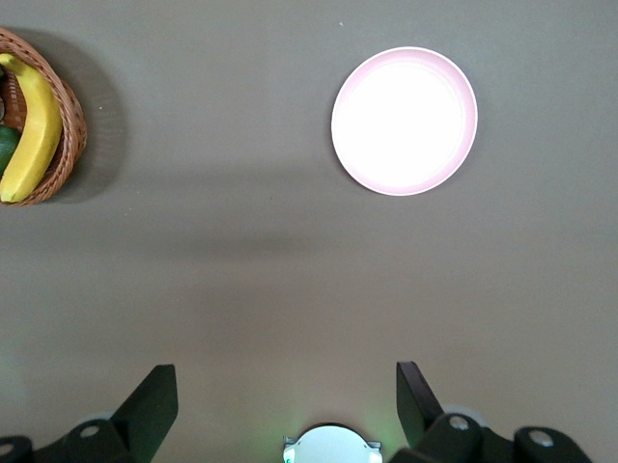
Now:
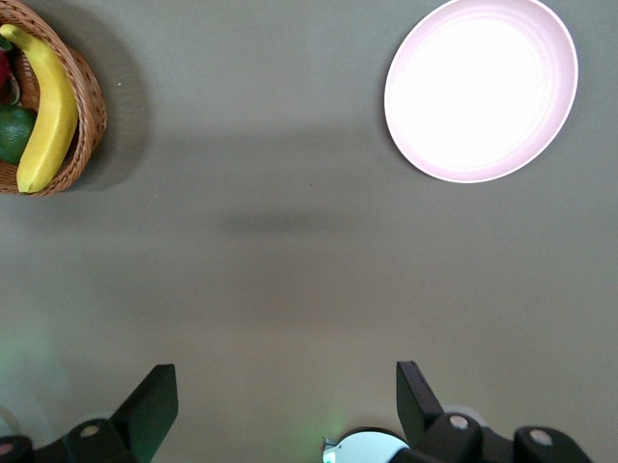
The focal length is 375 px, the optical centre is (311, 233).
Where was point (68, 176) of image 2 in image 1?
[48, 187]
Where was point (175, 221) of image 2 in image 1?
[147, 231]
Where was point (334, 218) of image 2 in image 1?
[291, 227]
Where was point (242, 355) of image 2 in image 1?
[207, 358]
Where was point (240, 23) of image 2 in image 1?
[212, 61]
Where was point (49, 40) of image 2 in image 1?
[41, 68]
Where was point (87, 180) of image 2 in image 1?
[64, 193]
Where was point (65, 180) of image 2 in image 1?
[45, 192]
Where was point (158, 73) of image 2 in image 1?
[137, 100]
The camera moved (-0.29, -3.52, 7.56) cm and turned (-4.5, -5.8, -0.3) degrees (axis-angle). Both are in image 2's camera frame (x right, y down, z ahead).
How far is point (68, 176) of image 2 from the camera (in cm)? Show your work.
In image 1: (48, 187)
Lens distortion: small
Corrected for the turn = (48, 187) rotated by (4.5, 5.8, 0.3) degrees = (99, 159)
Disparity in x = 99 − 68 = 31 px
Pixels from centre = 99 − 311 = -212 px
Depth = (focal length × move right − pixels from centre × move ahead) / disparity = (375 × (-0.29) − (-212) × 7.56) / 31 = (-108.75 − (-1602.72)) / 31 = 1493.97 / 31 = 48.2 cm
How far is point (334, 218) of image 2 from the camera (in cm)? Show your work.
In image 1: (291, 227)
Lens distortion: small
Corrected for the turn = (291, 227) rotated by (4.5, 5.8, 0.3) degrees = (329, 197)
Disparity in y = 197 − 218 = -21 px
Pixels from centre = 197 − 233 = -36 px
Depth = (focal length × move down − pixels from centre × move ahead) / disparity = (375 × (-3.52) − (-36) × 7.56) / (-21) = (-1320 − (-272.16)) / (-21) = -1047.84 / (-21) = 49.9 cm
